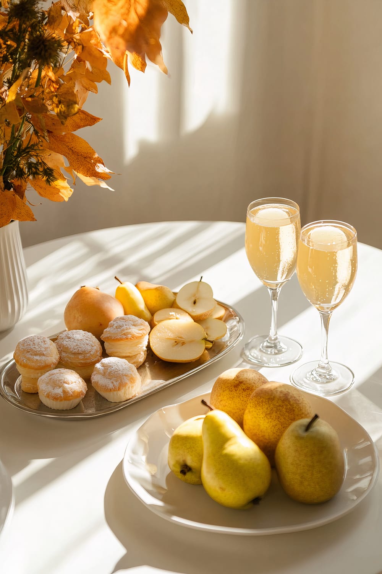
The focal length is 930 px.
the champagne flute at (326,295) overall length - 187 mm
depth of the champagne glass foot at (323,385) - 1019 mm
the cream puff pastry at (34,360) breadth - 47 mm
